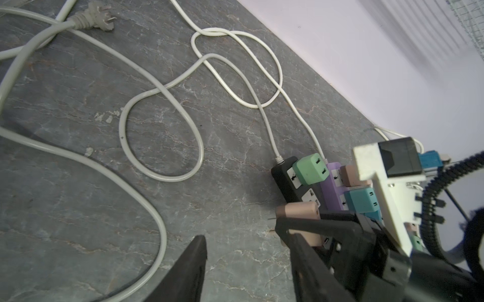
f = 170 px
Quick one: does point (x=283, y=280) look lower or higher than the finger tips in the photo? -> Lower
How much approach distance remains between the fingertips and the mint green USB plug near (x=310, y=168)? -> Approximately 17.3cm
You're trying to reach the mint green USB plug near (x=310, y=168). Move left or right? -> Right
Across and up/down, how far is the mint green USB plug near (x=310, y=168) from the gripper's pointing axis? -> 10.9cm to the right, 6.5cm down
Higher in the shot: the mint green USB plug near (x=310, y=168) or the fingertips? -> The mint green USB plug near (x=310, y=168)
